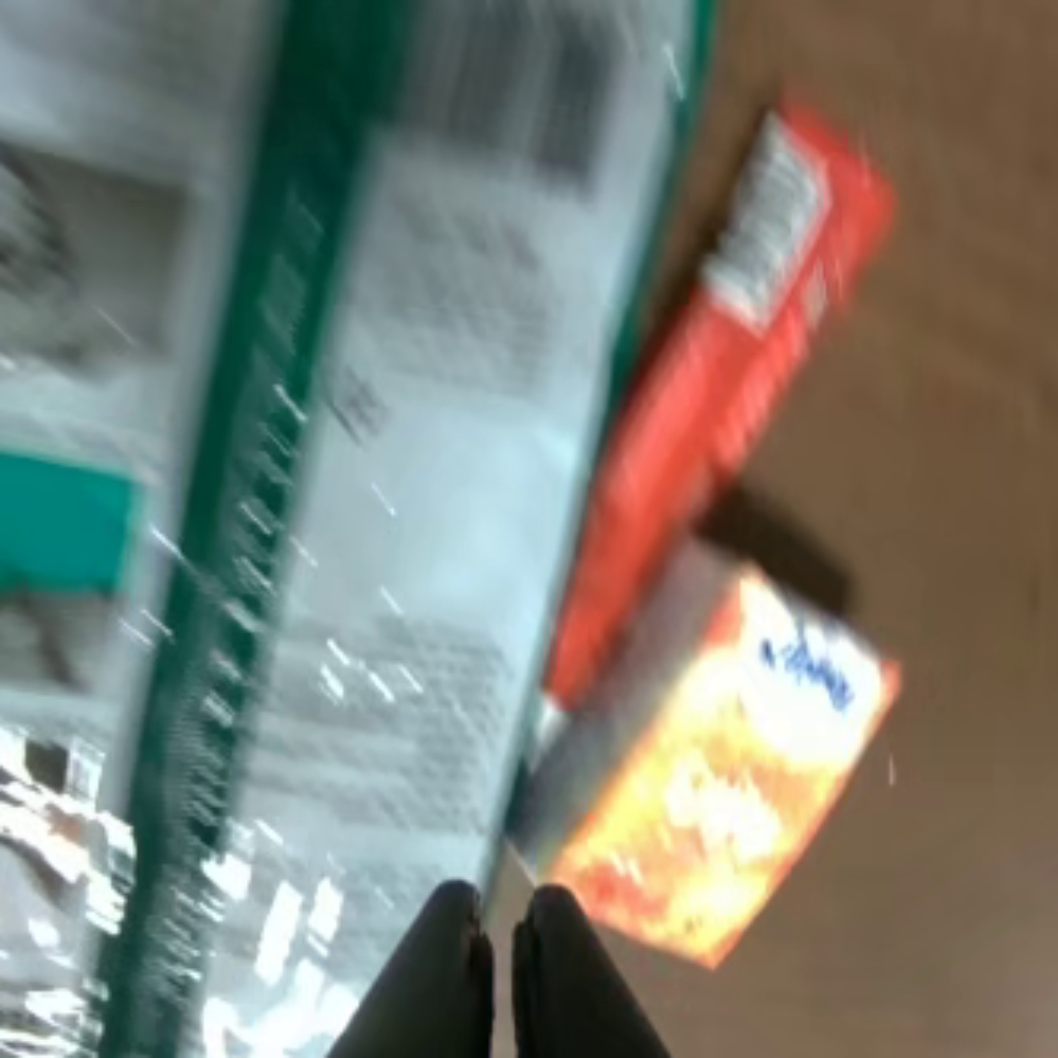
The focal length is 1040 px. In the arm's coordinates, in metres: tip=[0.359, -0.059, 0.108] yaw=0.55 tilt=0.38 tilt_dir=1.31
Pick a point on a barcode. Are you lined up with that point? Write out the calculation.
Barcode: at (519, 58)
Spot straight below the gripper: (340, 660)
Gap right in the image ≈ 0.031 m
Gap up in the image ≈ 0.102 m
Image right, in the arm's axes = (cos(yaw), sin(yaw)) = (cos(0.55), sin(0.55)) = (0.853, 0.523)
Image up, in the arm's axes = (-sin(yaw), cos(yaw)) = (-0.523, 0.853)
Move = gap right · image right + gap up · image up = 0.031 · (0.853, 0.523) + 0.102 · (-0.523, 0.853) = (-0.027, 0.103) m
New position = tip + move = (0.359, -0.059) + (-0.027, 0.103) = (0.332, 0.044) m
Distance to move = √((-0.027)² + 0.103²) = 0.106 m
Lined up (within 0.02 m)? 0.106 ≥ 0.02, so no
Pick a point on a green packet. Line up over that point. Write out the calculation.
Green packet: at (220, 243)
Spot straight below the gripper: (340, 660)
Gap right in the image ≈ -0.019 m
Gap up in the image ≈ 0.071 m
Image right, in the arm's axes = (cos(yaw), sin(yaw)) = (cos(0.55), sin(0.55)) = (0.853, 0.523)
Image up, in the arm's axes = (-sin(yaw), cos(yaw)) = (-0.523, 0.853)
Move = gap right · image right + gap up · image up = -0.019 · (0.853, 0.523) + 0.071 · (-0.523, 0.853) = (-0.053, 0.051) m
New position = tip + move = (0.359, -0.059) + (-0.053, 0.051) = (0.306, -0.008) m
Distance to move = √((-0.053)² + 0.051²) = 0.074 m
Lined up before the move (within 0.02 m)? 0.074 ≥ 0.02, so no
